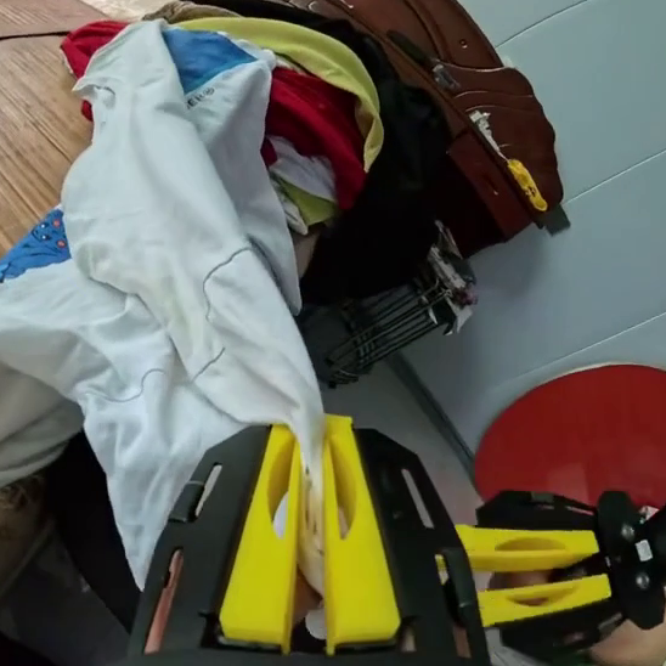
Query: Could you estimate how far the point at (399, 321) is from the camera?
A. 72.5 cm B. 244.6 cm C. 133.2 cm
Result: C
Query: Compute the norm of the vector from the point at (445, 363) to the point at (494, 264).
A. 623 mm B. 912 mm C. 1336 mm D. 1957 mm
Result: A
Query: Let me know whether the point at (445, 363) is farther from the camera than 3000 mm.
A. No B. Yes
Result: A
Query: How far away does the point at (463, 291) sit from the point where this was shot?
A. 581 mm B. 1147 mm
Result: B
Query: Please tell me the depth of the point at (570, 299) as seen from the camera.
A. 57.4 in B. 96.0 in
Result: A
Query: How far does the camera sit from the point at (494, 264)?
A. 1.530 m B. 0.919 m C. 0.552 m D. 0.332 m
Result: A
